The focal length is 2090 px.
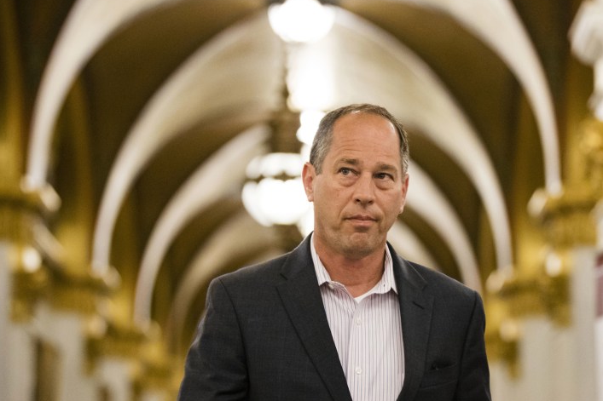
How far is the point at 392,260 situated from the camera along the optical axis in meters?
4.49

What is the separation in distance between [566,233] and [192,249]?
75.8 ft

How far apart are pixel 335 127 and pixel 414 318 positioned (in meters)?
0.43

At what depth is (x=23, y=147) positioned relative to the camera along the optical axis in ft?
66.9

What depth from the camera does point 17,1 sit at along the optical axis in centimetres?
2040

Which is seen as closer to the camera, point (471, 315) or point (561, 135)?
point (471, 315)

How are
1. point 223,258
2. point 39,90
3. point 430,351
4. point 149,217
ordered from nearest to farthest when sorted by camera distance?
1. point 430,351
2. point 39,90
3. point 149,217
4. point 223,258

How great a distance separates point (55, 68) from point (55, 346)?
13.0 ft

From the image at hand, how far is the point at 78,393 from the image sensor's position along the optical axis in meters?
25.9

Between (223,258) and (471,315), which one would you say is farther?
(223,258)

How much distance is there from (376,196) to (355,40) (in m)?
23.0

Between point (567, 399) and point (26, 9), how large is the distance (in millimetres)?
6472

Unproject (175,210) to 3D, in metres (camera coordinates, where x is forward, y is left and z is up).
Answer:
(34.71, 2.09, -0.17)

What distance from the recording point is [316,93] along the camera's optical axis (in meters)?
30.9

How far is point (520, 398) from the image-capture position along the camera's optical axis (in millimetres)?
25586

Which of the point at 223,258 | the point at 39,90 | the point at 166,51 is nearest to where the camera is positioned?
the point at 39,90

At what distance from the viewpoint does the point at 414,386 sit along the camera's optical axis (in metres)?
4.14

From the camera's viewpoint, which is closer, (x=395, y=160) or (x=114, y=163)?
(x=395, y=160)

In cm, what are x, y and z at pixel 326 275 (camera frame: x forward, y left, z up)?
(440, -5, -16)

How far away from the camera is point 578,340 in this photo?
61.0 feet

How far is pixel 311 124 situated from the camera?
3056 cm

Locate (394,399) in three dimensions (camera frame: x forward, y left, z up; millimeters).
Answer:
(4187, -186, -399)

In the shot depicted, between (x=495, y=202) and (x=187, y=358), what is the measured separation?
24194 mm
